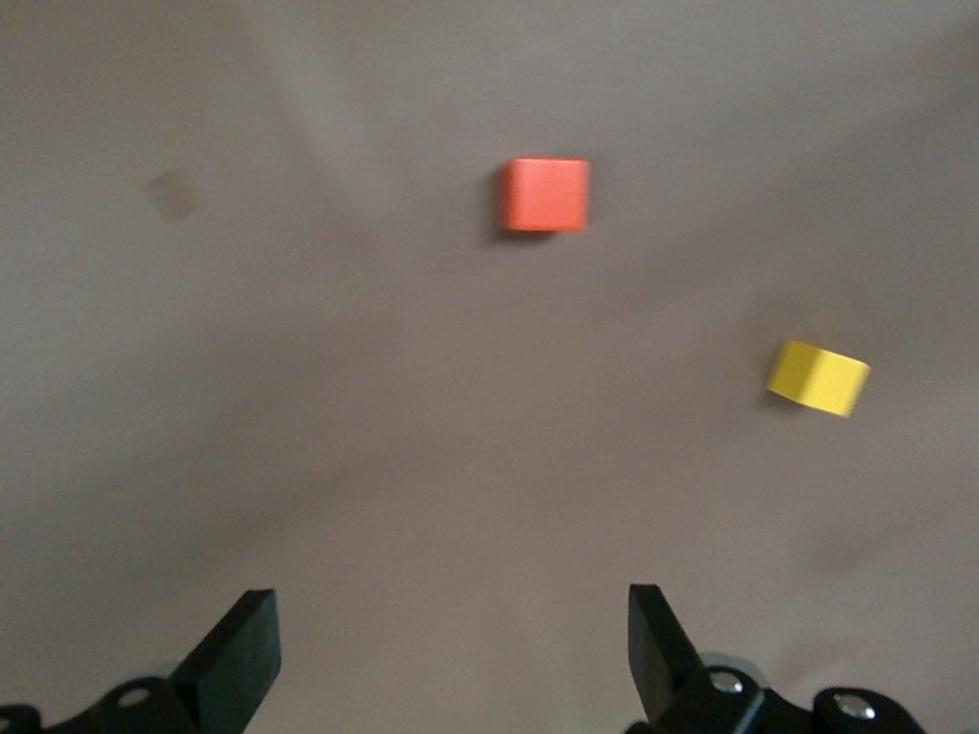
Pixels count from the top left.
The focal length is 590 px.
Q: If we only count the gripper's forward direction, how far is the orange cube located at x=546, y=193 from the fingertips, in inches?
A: about 11 in
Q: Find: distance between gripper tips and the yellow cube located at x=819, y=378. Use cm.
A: about 44 cm
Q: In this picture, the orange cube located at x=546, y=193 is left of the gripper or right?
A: right
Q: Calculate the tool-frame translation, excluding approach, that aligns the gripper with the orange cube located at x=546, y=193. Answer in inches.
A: right 2 in, up 7 in
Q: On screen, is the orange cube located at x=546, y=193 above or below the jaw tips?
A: above
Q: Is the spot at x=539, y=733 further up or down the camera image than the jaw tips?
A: down
